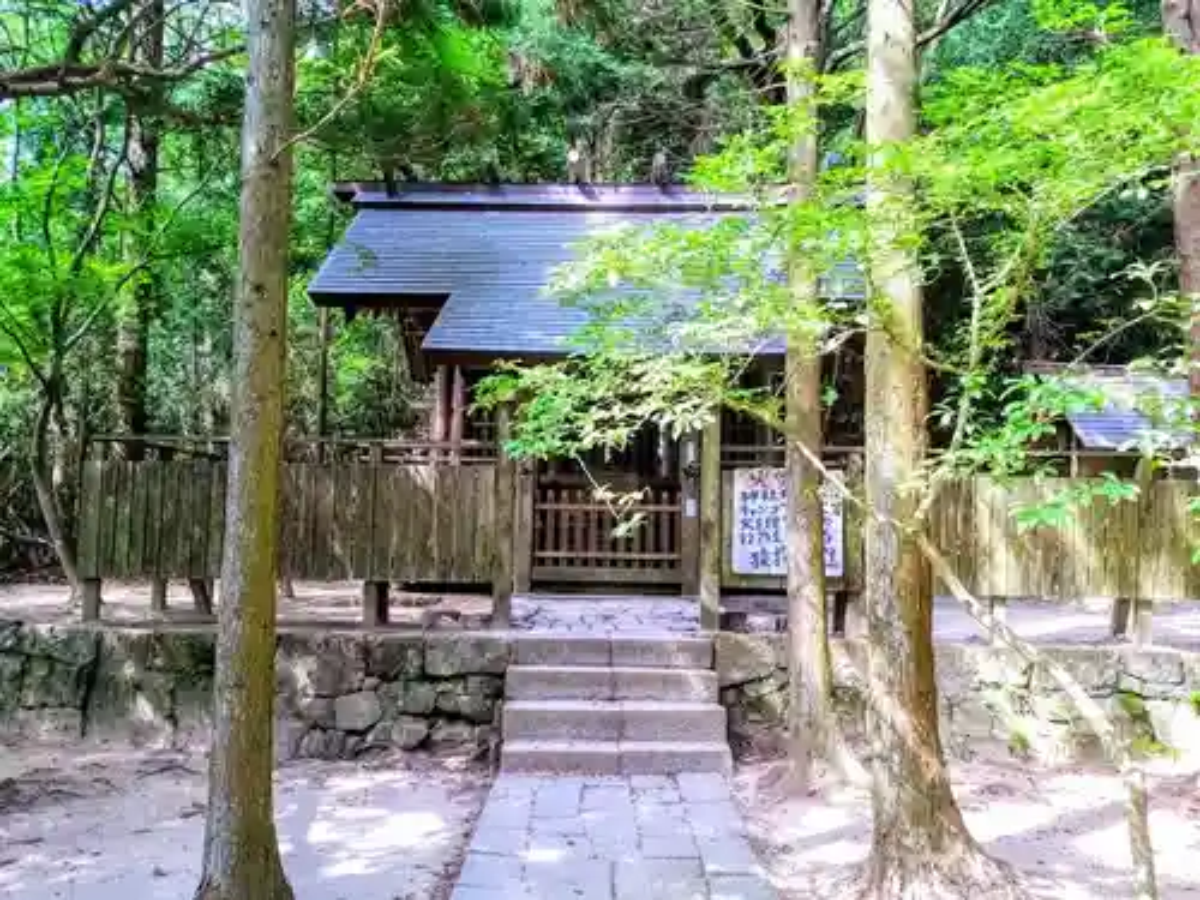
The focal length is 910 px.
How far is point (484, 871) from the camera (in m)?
4.230
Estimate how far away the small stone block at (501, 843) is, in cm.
459.4
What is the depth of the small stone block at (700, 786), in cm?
550.8
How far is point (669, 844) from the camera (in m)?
4.551
